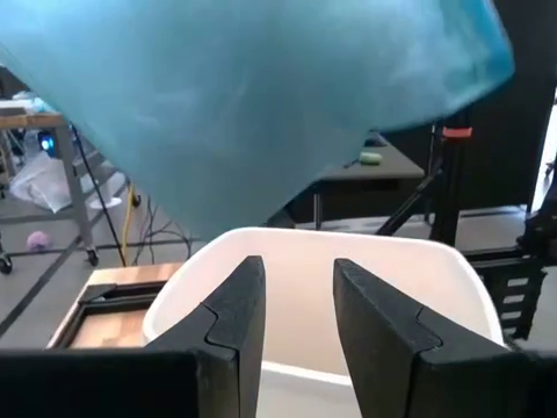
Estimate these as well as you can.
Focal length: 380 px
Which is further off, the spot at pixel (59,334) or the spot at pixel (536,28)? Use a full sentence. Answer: Comparing the spot at pixel (59,334) with the spot at pixel (536,28), the object at greater depth is the spot at pixel (536,28).
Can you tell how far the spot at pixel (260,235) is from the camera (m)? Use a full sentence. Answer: In this image, the depth of the spot at pixel (260,235) is roughly 0.369 m.
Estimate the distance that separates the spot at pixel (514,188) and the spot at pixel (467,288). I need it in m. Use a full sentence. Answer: The 3D distance between the spot at pixel (514,188) and the spot at pixel (467,288) comes to 3.101 m.
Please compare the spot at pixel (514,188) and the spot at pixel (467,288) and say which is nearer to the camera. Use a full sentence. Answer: Between the spot at pixel (467,288) and the spot at pixel (514,188), the nearer to the camera turns out to be the spot at pixel (467,288).
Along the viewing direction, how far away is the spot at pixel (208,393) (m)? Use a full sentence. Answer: The depth of the spot at pixel (208,393) is 0.042 m.
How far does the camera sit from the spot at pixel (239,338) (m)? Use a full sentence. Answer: From where the picture was taken, the spot at pixel (239,338) is about 0.062 m away.
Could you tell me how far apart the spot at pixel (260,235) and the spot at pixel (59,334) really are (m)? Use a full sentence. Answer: From the spot at pixel (260,235) to the spot at pixel (59,334) it is 0.498 m.
